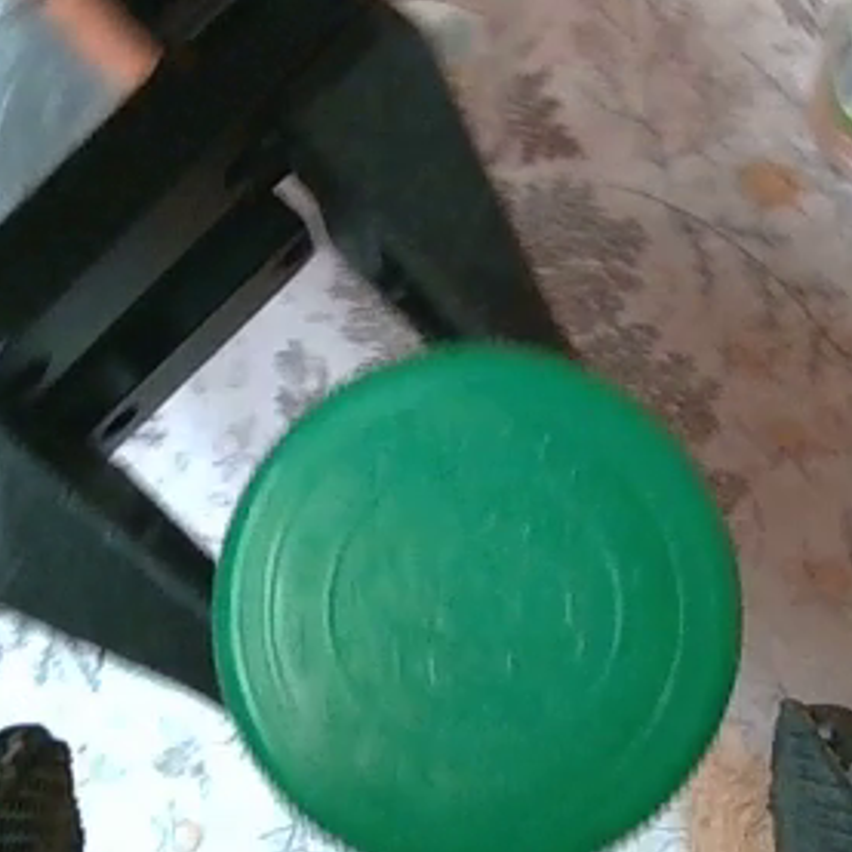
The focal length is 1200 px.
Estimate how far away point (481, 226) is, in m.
0.150
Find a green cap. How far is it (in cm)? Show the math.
Position in the image: (475, 598)
Edges: (292, 430), (664, 802)
Span in the image = √((664 - 292)² + (802 - 430)²) = 526 px
True span ≈ 3.7 cm
Depth = focal length · true span / span in the image = 1200 · 3.7 / 526 = 8.4 cm
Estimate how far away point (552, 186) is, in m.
0.413
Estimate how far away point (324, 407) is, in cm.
8.9
